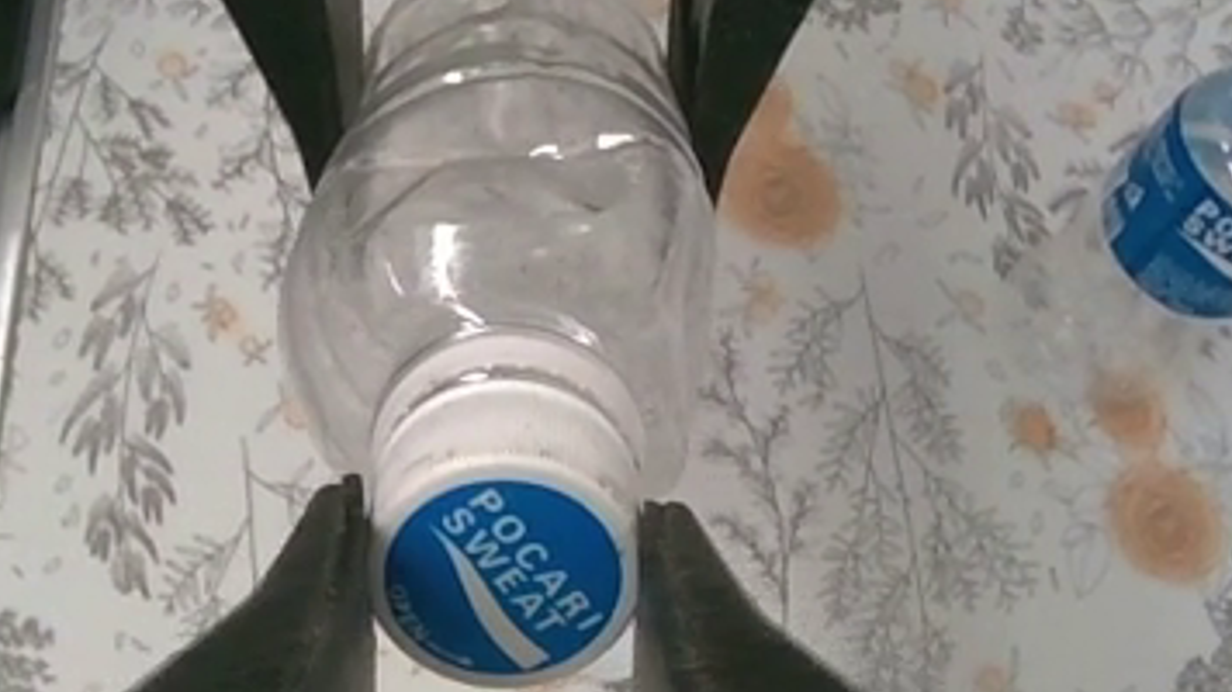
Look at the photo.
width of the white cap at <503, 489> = 3 cm
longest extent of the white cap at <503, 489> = 4 cm
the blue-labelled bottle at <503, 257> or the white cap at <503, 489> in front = the white cap
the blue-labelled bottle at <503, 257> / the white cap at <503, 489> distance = 5 cm
